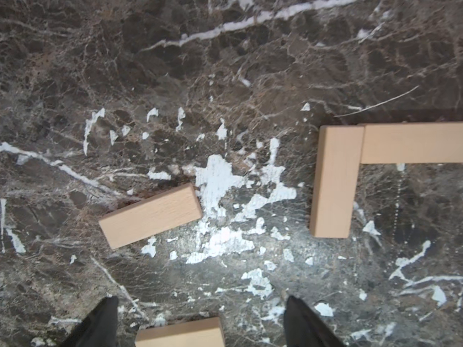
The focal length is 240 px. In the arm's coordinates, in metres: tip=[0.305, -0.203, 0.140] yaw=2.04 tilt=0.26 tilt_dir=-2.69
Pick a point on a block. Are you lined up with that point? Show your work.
Block: at (172, 208)
Going straight down, the gripper lands at: (201, 210)
Offset right in the image ~ -0.026 m
Offset up in the image ~ 0.002 m
Image right, in the arm's axes = (cos(yaw), sin(yaw)) = (cos(2.04), sin(2.04)) = (-0.452, 0.892)
Image up, in the arm's axes = (-sin(yaw), cos(yaw)) = (-0.892, -0.452)
Move = offset right * image right + offset up * image up = -0.026 * (-0.452, 0.892) + 0.002 * (-0.892, -0.452) = (0.010, -0.024) m
Target = tip + move = (0.305, -0.203) + (0.010, -0.024) = (0.315, -0.227) m
Length of the move = sqrt(0.010**2 + (-0.024)**2) = 0.026 m
Lined up (within 0.02 m)? 0.026 >= 0.02, so no
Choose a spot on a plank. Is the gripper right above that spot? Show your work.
Plank: at (340, 140)
Going straight down, the gripper lands at: (201, 210)
Offset right in the image ~ 0.111 m
Offset up in the image ~ 0.057 m
Image right, in the arm's axes = (cos(yaw), sin(yaw)) = (cos(2.04), sin(2.04)) = (-0.452, 0.892)
Image up, in the arm's axes = (-sin(yaw), cos(yaw)) = (-0.892, -0.452)
Move = offset right * image right + offset up * image up = 0.111 * (-0.452, 0.892) + 0.057 * (-0.892, -0.452) = (-0.101, 0.073) m
Target = tip + move = (0.305, -0.203) + (-0.101, 0.073) = (0.204, -0.130) m
Length of the move = sqrt((-0.101)**2 + 0.073**2) = 0.125 m
Lined up (within 0.02 m)? 0.125 >= 0.02, so no
